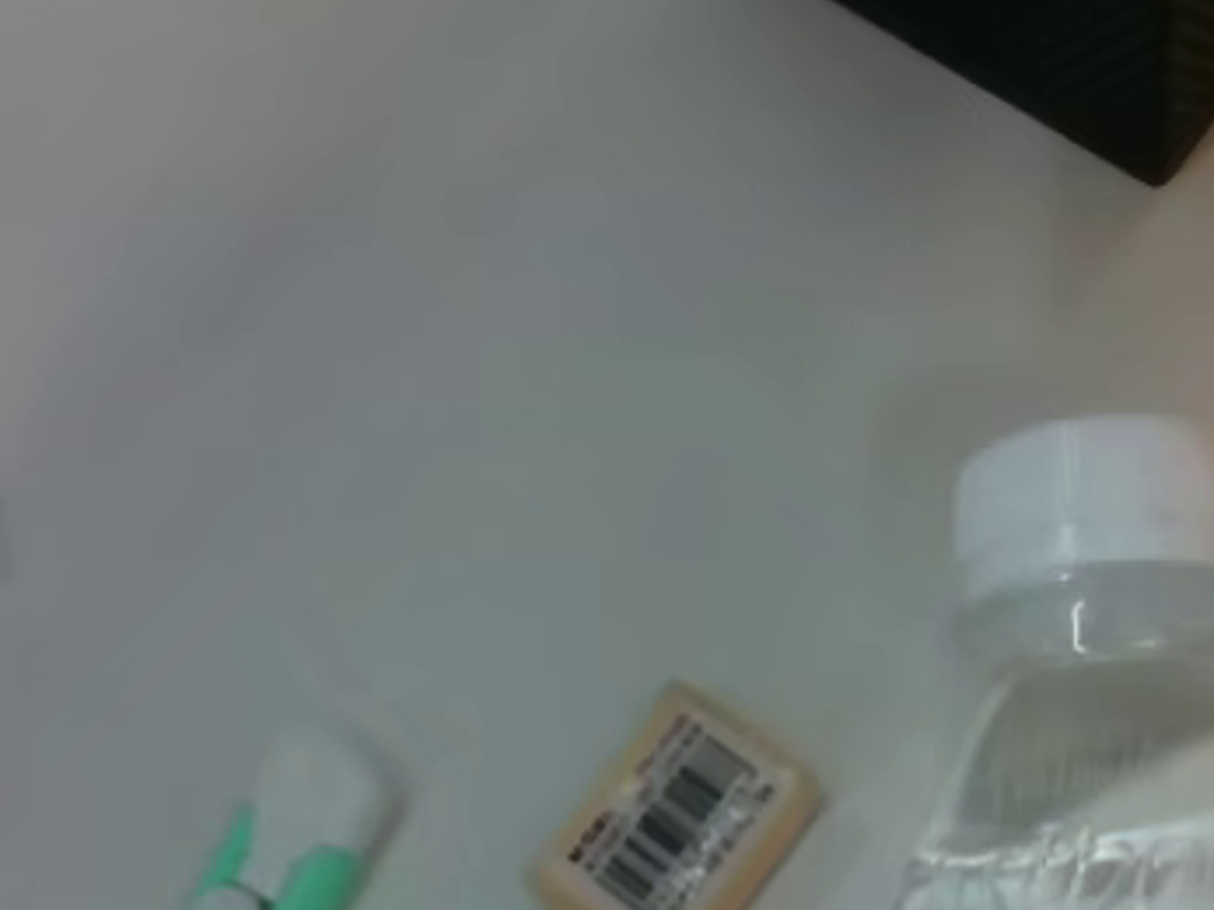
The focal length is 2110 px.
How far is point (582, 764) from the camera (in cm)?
26.7
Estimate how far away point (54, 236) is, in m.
0.299
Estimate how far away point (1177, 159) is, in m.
0.272
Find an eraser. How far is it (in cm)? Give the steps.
Location: (676, 838)
Edge pixels: (603, 781), (757, 897)
Apparent size = sqrt((757 - 603)^2 + (897 - 781)^2) = 193 px
Physical size ≈ 2.3 cm
Depth = focal length * physical size / apparent size = 2110 * 2.3 / 193 = 25.1 cm
